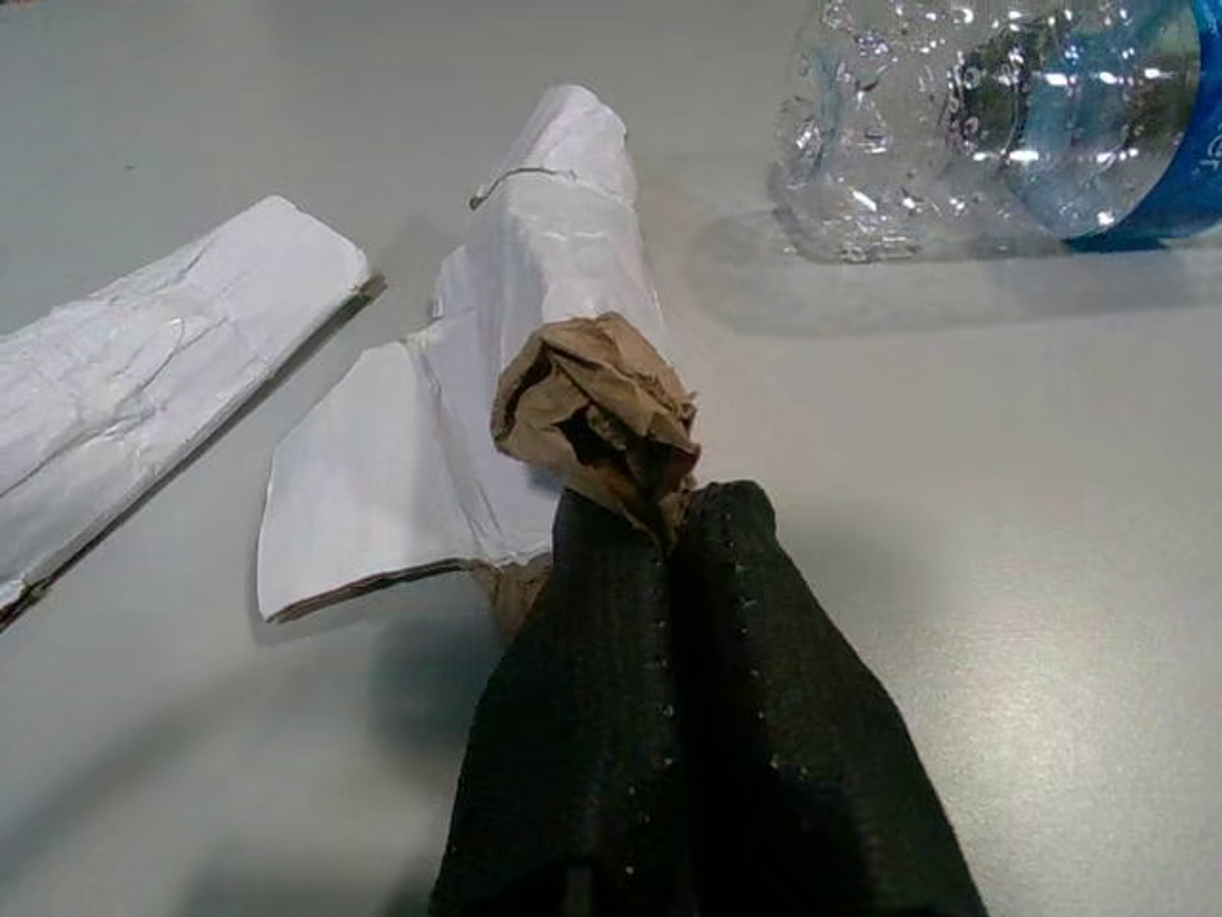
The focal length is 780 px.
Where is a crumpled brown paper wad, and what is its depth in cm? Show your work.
Pixel: (596, 405)
Endpoints: (515, 358), (698, 460)
Span in the image = sqrt((698 - 515)**2 + (460 - 358)**2) = 210 px
Actual span ~ 2.2 cm
Distance from the camera = focal length * actual span / span in the image = 780 * 2.2 / 210 = 8.2 cm
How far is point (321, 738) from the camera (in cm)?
10.4
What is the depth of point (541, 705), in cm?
6.2
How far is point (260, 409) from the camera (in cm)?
14.9
